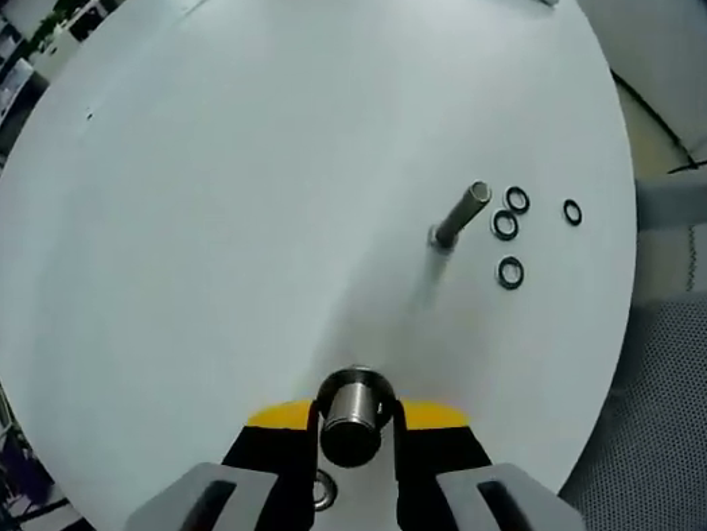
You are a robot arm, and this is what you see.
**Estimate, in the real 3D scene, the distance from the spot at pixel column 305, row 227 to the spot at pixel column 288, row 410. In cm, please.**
About 9.9cm.

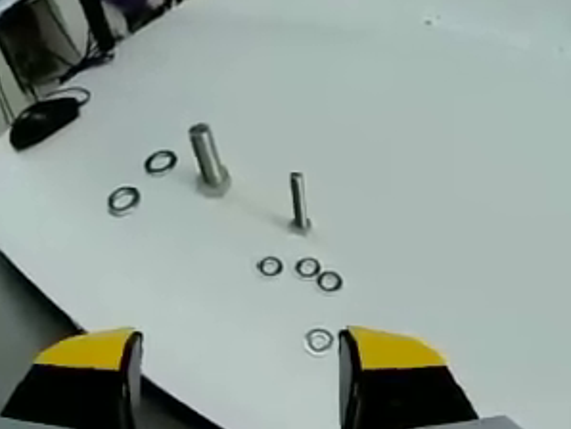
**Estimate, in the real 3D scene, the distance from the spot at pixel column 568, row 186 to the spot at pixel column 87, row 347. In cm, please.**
About 39.8cm.

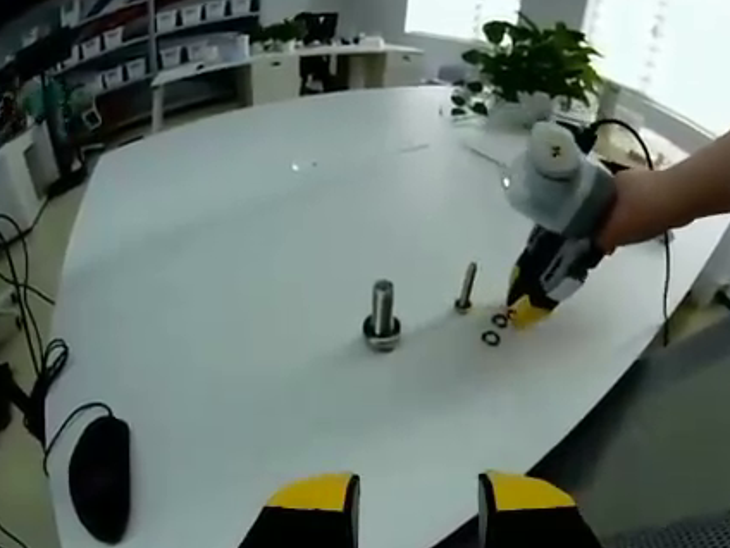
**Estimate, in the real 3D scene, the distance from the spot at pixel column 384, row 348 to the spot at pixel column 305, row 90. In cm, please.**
About 388.5cm.

